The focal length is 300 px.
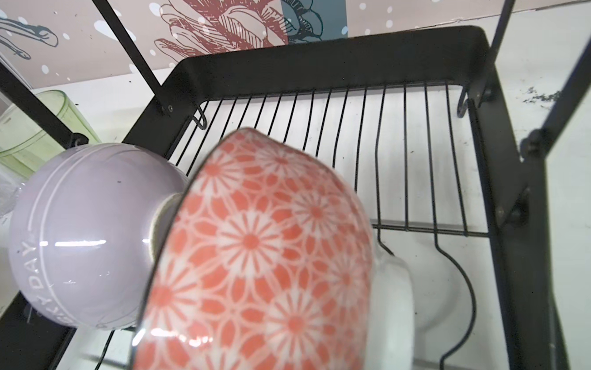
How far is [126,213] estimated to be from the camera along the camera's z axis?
149 millimetres

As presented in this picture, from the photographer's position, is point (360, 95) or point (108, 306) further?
point (360, 95)

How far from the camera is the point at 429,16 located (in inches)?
16.19

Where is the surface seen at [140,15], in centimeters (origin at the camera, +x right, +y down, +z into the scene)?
(-23.8, -24.1, 46.6)

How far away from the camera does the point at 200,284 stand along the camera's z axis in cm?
5.9

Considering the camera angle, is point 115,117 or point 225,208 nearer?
point 225,208

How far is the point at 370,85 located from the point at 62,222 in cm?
26.4

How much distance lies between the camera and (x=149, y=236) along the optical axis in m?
0.15

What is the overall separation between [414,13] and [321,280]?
0.44 m

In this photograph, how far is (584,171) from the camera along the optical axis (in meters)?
0.23

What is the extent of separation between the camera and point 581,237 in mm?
201

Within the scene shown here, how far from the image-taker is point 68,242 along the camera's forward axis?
13.7cm

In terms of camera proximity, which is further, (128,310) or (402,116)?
(402,116)

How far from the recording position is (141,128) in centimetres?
26.8

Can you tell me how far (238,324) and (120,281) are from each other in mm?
121

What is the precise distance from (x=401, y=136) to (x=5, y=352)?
31.9cm

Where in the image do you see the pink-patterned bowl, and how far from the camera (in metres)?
[258,295], 0.060 metres

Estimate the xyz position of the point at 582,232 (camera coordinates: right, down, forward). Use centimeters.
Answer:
(19.1, 3.0, 20.3)
